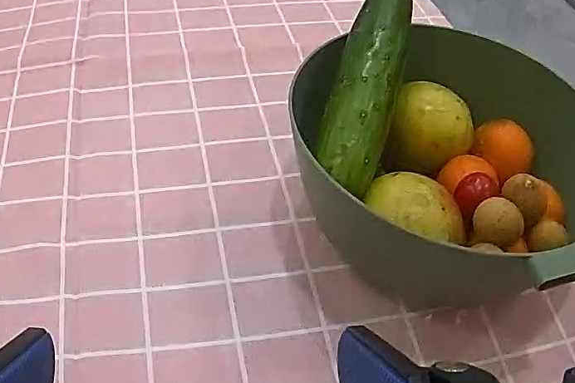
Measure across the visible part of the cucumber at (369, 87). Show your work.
Actual span: about 3.4 cm
Edges: (335, 77), (395, 95)
Span in the image = sqrt((395 - 335)^2 + (95 - 77)^2) = 63 px
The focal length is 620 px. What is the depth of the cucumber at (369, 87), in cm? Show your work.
Depth = focal length * actual span / span in the image = 620 * 3.4 / 63 = 33.5 cm
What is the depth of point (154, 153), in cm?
41.7
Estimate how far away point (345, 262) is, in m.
0.348
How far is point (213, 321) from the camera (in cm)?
32.4
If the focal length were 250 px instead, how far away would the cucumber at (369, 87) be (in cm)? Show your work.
Depth = focal length * actual span / span in the image = 250 * 3.4 / 63 = 13.5 cm
